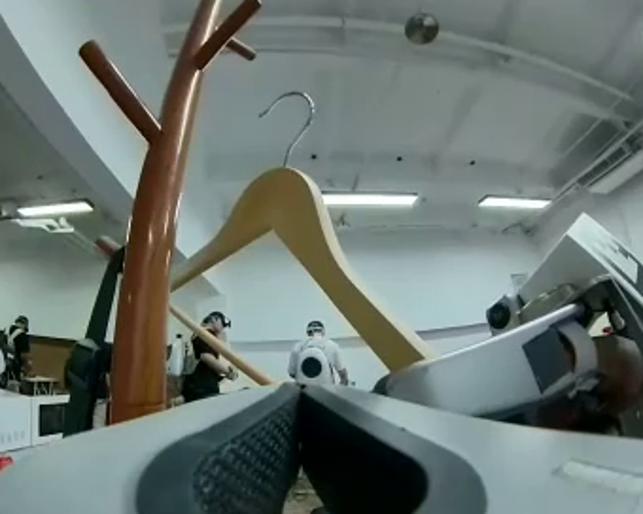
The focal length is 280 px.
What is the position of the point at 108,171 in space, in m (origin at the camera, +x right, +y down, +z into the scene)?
(-1.074, -0.438, 1.183)

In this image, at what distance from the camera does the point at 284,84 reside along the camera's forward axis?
2216 millimetres

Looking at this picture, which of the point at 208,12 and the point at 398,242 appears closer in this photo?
the point at 208,12

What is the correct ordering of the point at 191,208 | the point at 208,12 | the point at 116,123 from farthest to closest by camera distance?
the point at 191,208, the point at 116,123, the point at 208,12

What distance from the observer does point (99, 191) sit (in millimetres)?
1319

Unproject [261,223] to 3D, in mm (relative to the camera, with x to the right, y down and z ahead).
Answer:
(-44, -25, 208)

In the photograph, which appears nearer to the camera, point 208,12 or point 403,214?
point 208,12

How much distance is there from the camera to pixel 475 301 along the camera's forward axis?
162.59 inches

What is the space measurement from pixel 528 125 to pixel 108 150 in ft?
12.846

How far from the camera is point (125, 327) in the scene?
13.9 centimetres

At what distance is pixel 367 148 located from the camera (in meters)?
3.086

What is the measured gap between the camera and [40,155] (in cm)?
228.0

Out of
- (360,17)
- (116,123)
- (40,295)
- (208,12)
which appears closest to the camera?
(208,12)

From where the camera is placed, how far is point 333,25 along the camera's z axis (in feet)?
5.564

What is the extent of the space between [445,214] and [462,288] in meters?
1.142

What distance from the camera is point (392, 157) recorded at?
326.8 cm

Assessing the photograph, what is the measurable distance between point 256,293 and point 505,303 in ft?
12.253

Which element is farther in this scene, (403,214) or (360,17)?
(403,214)

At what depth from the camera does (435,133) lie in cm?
290.1

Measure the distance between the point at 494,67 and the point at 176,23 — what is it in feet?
8.593

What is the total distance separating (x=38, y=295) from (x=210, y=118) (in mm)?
3975

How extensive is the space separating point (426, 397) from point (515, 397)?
32 mm

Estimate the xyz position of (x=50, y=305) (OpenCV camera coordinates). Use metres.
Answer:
(-4.126, 0.787, 3.245)
